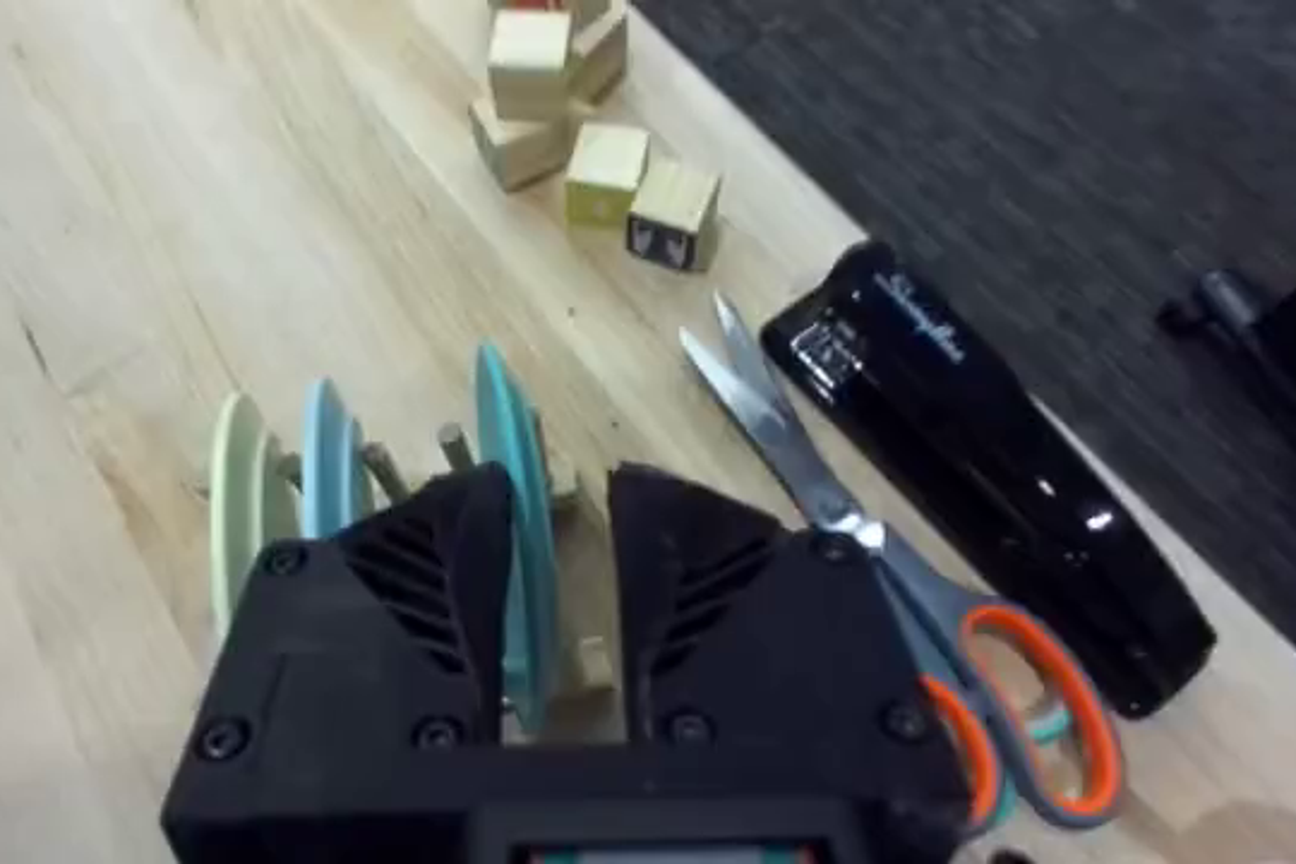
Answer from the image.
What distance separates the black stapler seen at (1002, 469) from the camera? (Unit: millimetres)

About 283 mm from the camera.

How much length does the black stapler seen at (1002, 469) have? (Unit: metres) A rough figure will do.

I'd put the black stapler seen at (1002, 469) at 0.17 m.

